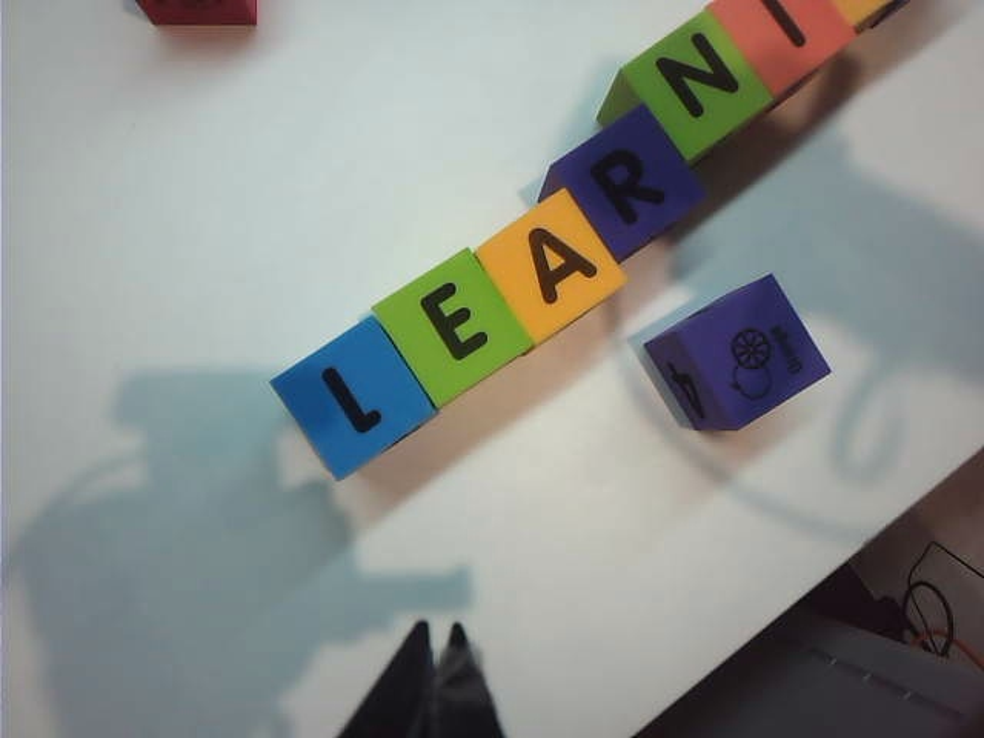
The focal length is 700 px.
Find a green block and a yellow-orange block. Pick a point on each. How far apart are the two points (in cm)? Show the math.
Green block: pixel (640, 83), depth: about 30.1 cm
Yellow-orange block: pixel (548, 262), depth: about 29.4 cm
Difference across the image: about 8.7 cm
Depth difference = 30.1 - 29.4 = 0.7 cm
Straight-line distance = sqrt(difference across the image^2 + depth difference^2) = sqrt(8.7^2 + 0.7^2) = 8.7 cm
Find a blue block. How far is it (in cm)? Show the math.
Position in the image: (354, 395)
Edge pixels: (304, 431), (405, 363)
Apparent size = sqrt((405 - 304)^2 + (431 - 363)^2) = 122 px
Real size: about 4.9 cm
Distance = focal length * real size / apparent size = 700 * 4.9 / 122 = 28.1 cm
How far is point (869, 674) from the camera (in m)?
0.703
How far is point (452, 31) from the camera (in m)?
0.351
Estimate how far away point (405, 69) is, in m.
0.348
